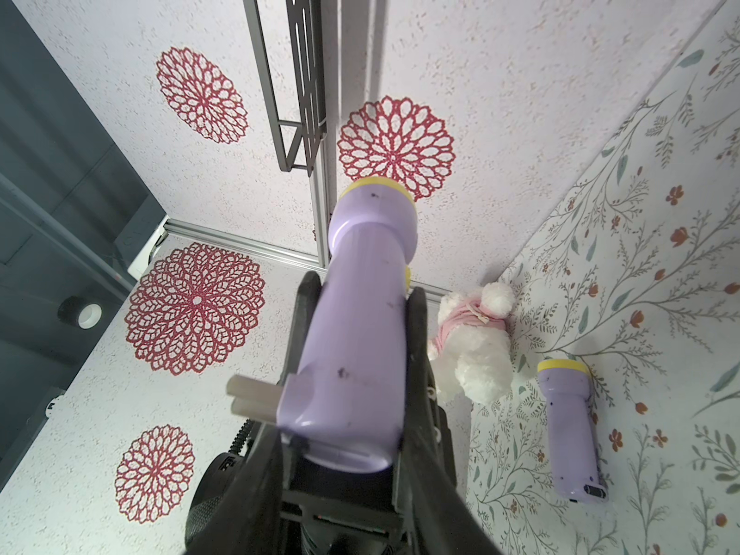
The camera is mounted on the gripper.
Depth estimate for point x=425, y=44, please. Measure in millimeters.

409

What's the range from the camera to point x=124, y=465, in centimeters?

64.3

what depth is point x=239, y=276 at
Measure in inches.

34.5

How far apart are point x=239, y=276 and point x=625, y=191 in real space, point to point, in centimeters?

83.9

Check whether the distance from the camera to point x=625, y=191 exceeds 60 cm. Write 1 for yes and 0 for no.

0

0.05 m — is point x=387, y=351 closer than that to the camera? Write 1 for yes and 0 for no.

0

